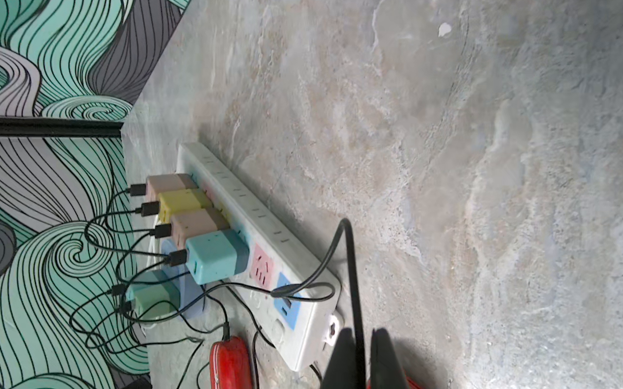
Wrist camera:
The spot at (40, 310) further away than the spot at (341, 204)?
Yes.
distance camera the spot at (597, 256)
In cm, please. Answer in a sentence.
From the look of it, the spot at (597, 256) is 13.8 centimeters from the camera.
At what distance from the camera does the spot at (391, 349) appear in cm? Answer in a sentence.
The depth of the spot at (391, 349) is 8.5 centimeters.
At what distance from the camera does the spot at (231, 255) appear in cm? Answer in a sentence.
The camera sees the spot at (231, 255) at a depth of 31.6 centimeters.
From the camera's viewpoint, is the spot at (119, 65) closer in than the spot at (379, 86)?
No.
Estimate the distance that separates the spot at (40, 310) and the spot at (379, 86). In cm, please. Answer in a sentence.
The distance from the spot at (40, 310) to the spot at (379, 86) is 80.8 centimeters.
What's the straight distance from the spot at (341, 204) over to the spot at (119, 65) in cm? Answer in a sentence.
The spot at (341, 204) and the spot at (119, 65) sit about 58.3 centimeters from each other.
